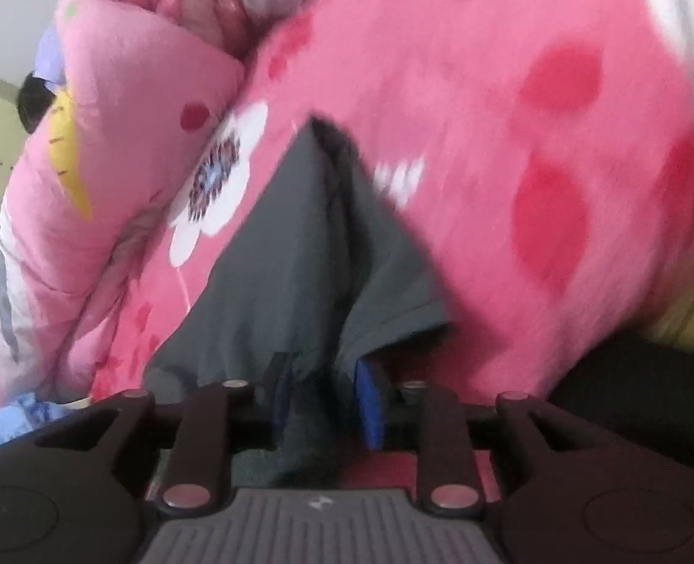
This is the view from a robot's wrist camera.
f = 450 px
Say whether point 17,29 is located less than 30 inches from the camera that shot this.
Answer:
No.
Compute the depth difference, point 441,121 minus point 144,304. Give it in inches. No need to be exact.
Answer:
-14 inches.
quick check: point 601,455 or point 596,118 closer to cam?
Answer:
Point 601,455.
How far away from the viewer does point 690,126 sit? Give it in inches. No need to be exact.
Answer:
5 inches.
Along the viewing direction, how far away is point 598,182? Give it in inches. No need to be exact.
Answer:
6 inches.
